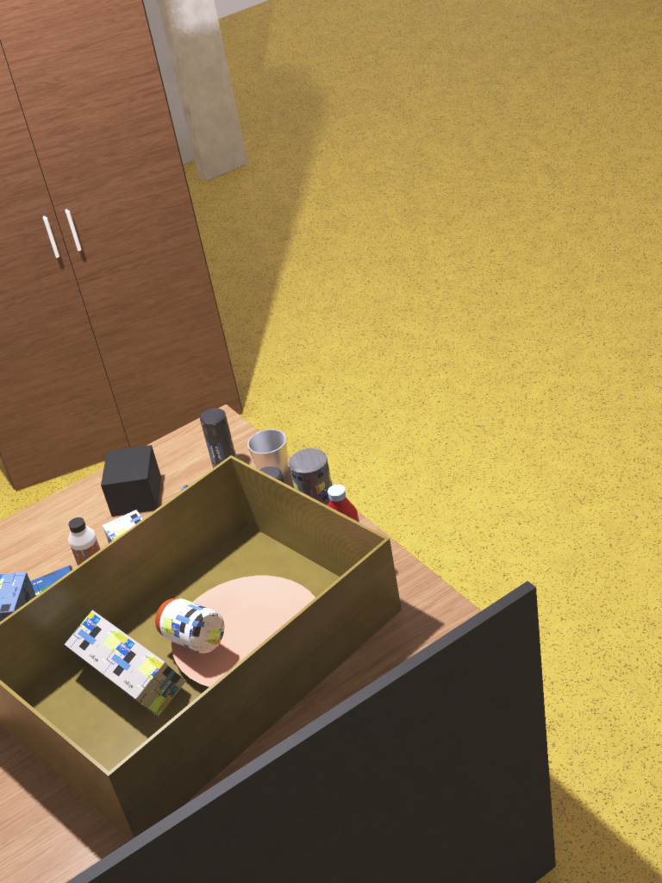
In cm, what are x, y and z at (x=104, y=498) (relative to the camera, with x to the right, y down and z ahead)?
(-46.4, 11.8, 252.2)

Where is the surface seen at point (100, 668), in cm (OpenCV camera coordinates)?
(-38.3, 37.7, 203.8)

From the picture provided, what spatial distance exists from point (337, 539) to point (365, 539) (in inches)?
3.39

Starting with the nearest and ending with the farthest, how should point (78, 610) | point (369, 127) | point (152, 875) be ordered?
point (152, 875)
point (78, 610)
point (369, 127)

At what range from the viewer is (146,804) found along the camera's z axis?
1.823 meters

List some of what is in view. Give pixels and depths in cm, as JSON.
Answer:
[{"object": "bottle", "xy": [82, 540], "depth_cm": 228.8}]

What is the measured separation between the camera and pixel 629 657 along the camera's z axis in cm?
277.8

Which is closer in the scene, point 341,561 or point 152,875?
point 152,875

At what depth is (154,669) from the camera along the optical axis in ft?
6.542

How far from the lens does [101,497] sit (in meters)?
2.526

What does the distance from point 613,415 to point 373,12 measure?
12.275ft

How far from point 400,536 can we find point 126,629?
114.9cm

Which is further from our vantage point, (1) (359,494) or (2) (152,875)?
(1) (359,494)

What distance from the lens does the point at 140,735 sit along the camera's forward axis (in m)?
2.007

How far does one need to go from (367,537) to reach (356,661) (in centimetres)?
20.9

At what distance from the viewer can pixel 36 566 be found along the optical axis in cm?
238.5

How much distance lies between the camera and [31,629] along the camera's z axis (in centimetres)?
207.4

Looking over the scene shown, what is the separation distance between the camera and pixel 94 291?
3.366 m
